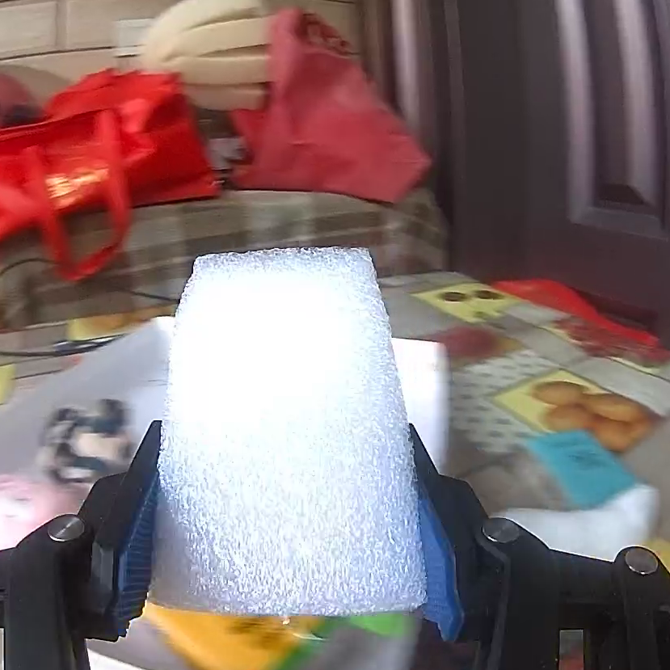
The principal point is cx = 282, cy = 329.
[request] Estimate the camera-relative 3D coordinates of the pink plush. Units: cm. Axes: x right, y down, z forward.
[reply] (-12.5, 8.6, 18.7)
